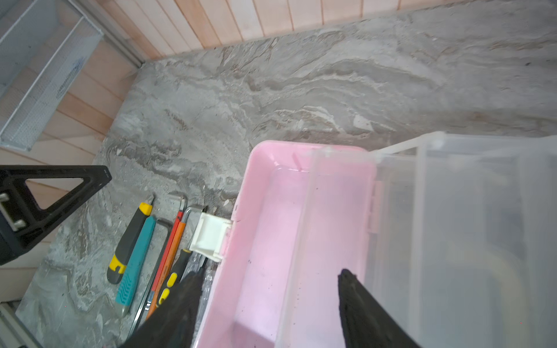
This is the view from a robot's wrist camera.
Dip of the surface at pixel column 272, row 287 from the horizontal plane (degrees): 1
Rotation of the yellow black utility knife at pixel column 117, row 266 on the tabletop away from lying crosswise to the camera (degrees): 76
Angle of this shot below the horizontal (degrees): 62
